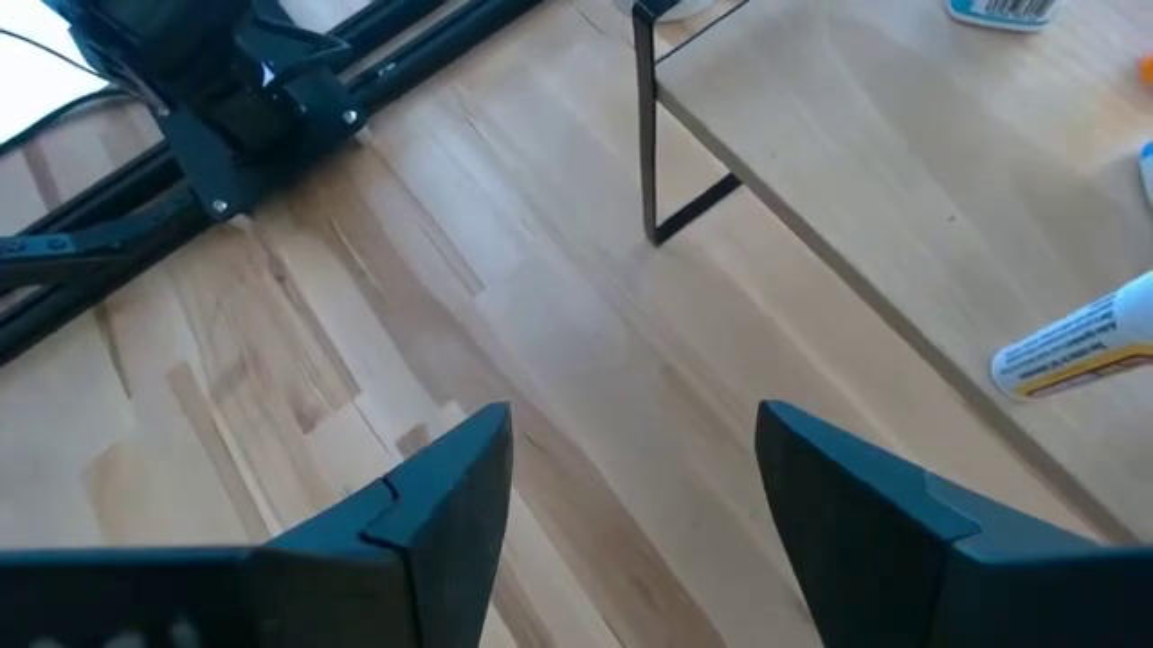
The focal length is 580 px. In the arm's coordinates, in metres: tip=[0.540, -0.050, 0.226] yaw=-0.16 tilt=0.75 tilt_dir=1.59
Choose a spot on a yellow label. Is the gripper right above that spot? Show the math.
Yellow label: at (1076, 373)
Going straight down, the gripper lands at: (676, 510)
Offset right in the picture ≈ 0.112 m
Offset up in the picture ≈ 0.022 m
Picture right, in the arm's axes = (cos(yaw), sin(yaw)) = (cos(-0.16), sin(-0.16)) = (0.987, -0.159)
Picture up, in the arm's axes = (-sin(yaw), cos(yaw)) = (0.159, 0.987)
Move = offset right * picture right + offset up * picture up = 0.112 * (0.987, -0.159) + 0.022 * (0.159, 0.987) = (0.114, 0.004) m
New position = tip + move = (0.540, -0.050) + (0.114, 0.004) = (0.654, -0.046) m
Length of the move = sqrt(0.114^2 + 0.004^2) = 0.114 m
Lined up (within 0.02 m)? 0.114 >= 0.02, so no
